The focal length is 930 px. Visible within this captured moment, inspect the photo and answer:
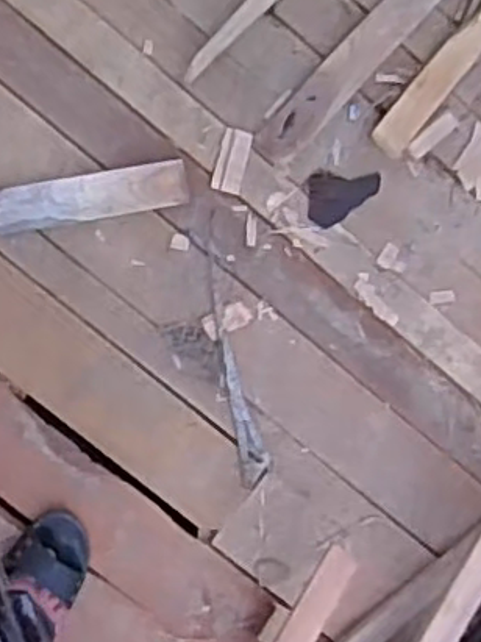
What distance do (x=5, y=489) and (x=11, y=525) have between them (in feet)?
0.152

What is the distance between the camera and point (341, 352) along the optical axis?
1.319m

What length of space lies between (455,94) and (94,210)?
1.767ft

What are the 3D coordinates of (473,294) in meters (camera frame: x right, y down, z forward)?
(0.333, -0.039, 1.377)

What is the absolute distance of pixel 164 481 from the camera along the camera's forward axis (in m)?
1.245

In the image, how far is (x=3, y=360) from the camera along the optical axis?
1.194 metres

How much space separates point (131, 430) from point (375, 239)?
43.3cm

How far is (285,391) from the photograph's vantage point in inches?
51.20

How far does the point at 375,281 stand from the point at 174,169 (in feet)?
1.098

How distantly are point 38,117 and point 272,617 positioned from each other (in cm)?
72.8

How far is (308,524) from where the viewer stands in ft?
4.273

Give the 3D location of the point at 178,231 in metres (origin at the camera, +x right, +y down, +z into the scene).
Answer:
(-0.083, -0.119, 1.230)

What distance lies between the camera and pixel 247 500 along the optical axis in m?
1.275

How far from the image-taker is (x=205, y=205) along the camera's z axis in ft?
4.017

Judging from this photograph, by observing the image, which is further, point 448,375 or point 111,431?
point 448,375

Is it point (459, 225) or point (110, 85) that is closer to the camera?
point (110, 85)

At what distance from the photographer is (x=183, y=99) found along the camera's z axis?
4.037 ft

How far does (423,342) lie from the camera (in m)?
1.339

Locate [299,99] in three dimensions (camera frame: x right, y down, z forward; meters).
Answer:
(0.079, -0.304, 1.272)

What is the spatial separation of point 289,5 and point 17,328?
22.60 inches
